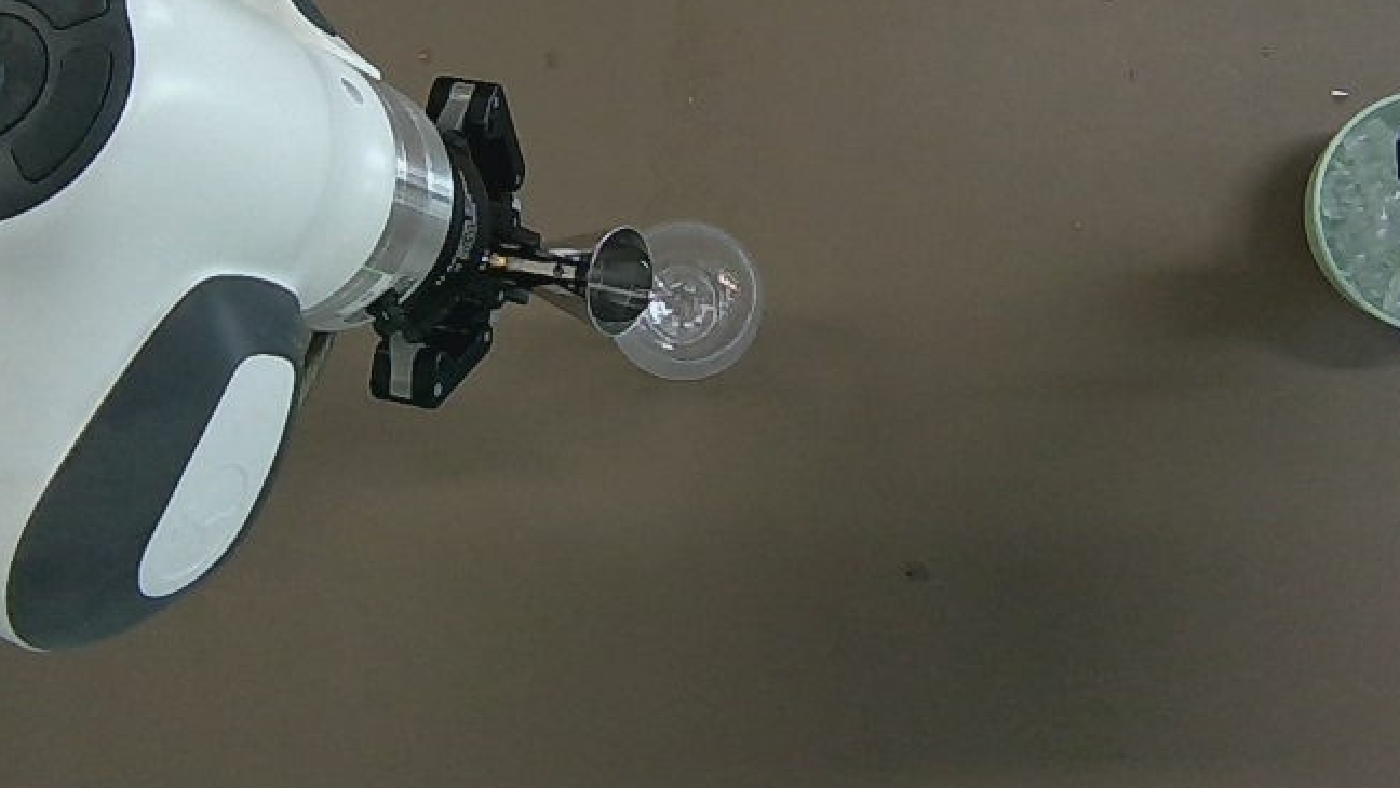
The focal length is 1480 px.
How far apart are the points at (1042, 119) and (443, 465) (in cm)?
39.8
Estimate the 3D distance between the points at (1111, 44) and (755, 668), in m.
0.415
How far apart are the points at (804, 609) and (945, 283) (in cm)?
20.1
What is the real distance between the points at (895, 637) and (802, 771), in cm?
8.9
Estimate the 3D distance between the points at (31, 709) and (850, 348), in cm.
49.8
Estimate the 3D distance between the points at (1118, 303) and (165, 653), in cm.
57.5
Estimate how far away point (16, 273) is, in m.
0.329
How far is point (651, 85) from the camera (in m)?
0.865
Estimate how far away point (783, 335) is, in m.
0.848
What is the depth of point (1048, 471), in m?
0.841
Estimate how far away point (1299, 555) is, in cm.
83.7
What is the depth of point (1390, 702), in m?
0.820
